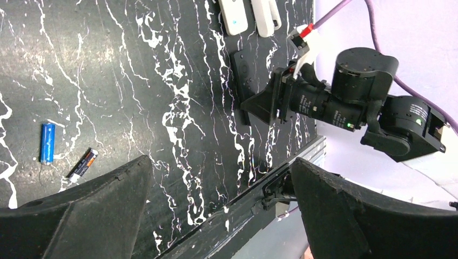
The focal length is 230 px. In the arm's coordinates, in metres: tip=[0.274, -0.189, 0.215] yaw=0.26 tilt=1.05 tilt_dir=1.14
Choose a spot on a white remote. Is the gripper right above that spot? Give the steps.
White remote: at (234, 14)
Going straight down, the gripper lands at: (100, 130)
Offset right in the image: about 0.216 m
Offset up in the image: about 0.179 m
Image right, in the arm's axes = (cos(yaw), sin(yaw)) = (cos(0.26), sin(0.26)) = (0.966, 0.257)
Image up, in the arm's axes = (-sin(yaw), cos(yaw)) = (-0.257, 0.966)
Move = offset right * image right + offset up * image up = 0.216 * (0.966, 0.257) + 0.179 * (-0.257, 0.966) = (0.163, 0.228) m
New position = tip + move = (0.274, -0.189) + (0.163, 0.228) = (0.437, 0.039) m
Length of the move = sqrt(0.163^2 + 0.228^2) = 0.280 m
Lined up (within 0.02 m)? 0.280 >= 0.02, so no
